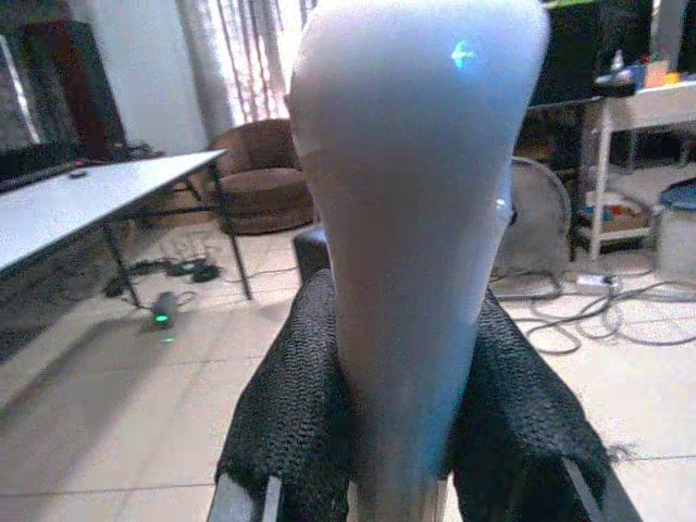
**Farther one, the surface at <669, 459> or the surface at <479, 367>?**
The surface at <669, 459>

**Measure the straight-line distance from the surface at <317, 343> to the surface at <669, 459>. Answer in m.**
1.187 m

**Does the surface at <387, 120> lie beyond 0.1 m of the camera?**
No

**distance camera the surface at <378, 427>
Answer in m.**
0.065 m

